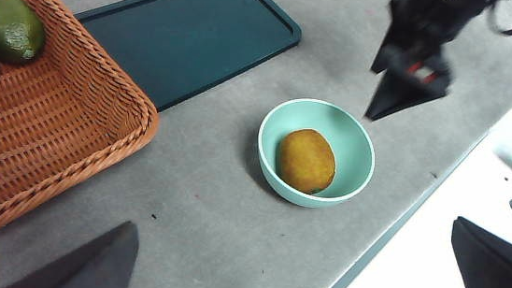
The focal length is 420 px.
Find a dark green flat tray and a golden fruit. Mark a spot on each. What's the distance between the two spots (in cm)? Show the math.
Dark green flat tray: at (189, 33), depth ~ 53.7 cm
Golden fruit: at (305, 161), depth ~ 42.0 cm
Gap in the image plane ~ 21.1 cm
Depth gap = 53.7 - 42.0 = 11.7 cm
Straight-line distance = sqrt(gap in the image plane**2 + depth gap**2) = sqrt(21.1**2 + 11.7**2) = 24.1 cm
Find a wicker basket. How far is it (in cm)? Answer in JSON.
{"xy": [61, 123], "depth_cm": 41.1}
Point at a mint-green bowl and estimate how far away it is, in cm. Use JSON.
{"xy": [357, 131], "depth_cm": 45.2}
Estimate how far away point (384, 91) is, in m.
0.410
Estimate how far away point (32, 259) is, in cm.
34.7
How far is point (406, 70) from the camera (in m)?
0.382
